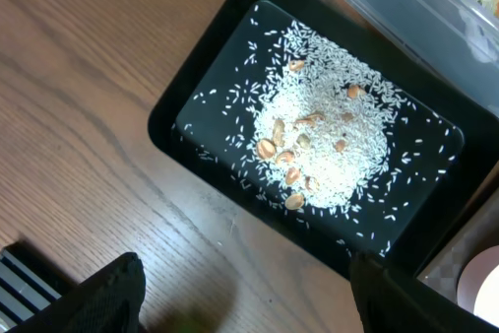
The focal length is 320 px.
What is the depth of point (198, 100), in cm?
31.9
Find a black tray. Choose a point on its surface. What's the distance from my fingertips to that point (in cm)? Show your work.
Where the fingertips would meet: pixel (240, 269), depth ≈ 9.5 cm
Black tray: pixel (428, 223), depth ≈ 29.6 cm
Ahead = object depth - fingertip depth = 29.6 - 9.5 = 20.1 cm
Right of the fingertips ≈ 17.3 cm
Down from the fingertips ≈ 2.9 cm
Straight-line distance = sqrt(ahead^2 + right^2 + down^2) = sqrt(20.1^2 + 17.3^2 + 2.9^2) = 26.7 cm
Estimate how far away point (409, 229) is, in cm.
30.8
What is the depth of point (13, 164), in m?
0.336
